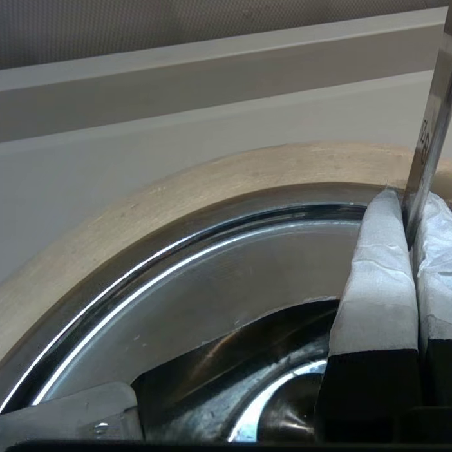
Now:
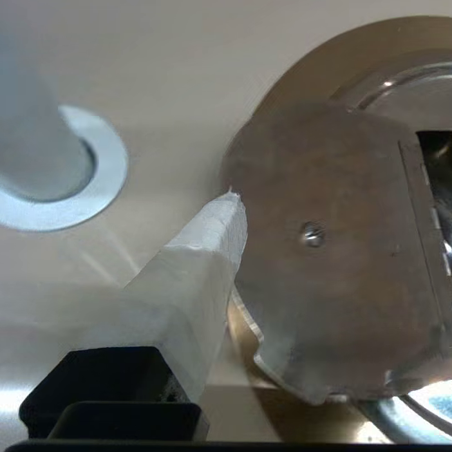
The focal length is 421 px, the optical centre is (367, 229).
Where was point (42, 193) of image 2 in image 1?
out of view
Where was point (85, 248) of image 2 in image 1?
out of view
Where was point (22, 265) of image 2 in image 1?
out of view
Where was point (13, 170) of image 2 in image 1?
out of view
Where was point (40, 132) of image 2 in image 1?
out of view
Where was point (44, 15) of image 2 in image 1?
out of view
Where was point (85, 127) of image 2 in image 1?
out of view
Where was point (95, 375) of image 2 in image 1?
on the gripper
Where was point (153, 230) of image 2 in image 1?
out of view
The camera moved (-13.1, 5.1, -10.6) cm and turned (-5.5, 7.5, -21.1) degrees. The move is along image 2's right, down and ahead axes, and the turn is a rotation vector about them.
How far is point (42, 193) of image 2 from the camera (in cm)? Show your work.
In image 1: out of view, so can't triangulate
Estimated depth ≈ 17.0 cm
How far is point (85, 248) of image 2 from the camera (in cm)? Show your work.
In image 1: out of view, so can't triangulate
Estimated depth ≈ 17.6 cm
